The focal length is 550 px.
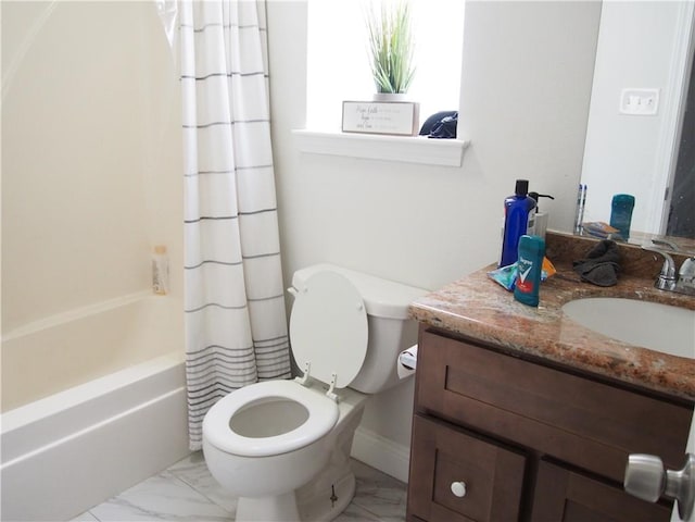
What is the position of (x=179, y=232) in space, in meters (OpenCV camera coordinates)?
(-0.76, -0.13, 2.53)

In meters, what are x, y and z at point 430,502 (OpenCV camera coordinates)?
(0.19, 0.55, 1.27)

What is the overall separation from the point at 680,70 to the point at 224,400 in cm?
152

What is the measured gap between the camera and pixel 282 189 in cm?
215

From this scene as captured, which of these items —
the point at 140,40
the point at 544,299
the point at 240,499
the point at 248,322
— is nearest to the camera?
the point at 544,299

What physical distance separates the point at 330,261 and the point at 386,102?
614 mm

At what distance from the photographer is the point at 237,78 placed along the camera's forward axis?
6.39 ft

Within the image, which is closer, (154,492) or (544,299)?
(544,299)

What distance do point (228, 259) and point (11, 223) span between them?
934mm

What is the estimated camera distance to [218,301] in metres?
2.04

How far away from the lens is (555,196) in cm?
150

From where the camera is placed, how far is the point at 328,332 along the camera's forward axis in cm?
181

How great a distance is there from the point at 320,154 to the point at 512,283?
96cm

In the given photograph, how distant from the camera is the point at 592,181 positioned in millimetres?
1442

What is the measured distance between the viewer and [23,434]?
5.37ft

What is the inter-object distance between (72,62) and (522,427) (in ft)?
7.22

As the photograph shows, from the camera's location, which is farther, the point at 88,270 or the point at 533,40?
the point at 88,270

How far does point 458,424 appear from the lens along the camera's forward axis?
1.19 meters

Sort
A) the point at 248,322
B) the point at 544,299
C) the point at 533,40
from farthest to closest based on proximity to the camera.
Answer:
the point at 248,322
the point at 533,40
the point at 544,299

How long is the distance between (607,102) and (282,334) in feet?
4.54

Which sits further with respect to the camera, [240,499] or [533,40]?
[240,499]

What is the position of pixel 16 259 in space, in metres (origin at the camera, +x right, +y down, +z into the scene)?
(-1.32, -0.01, 2.22)

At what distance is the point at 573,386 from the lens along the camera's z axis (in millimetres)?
1006
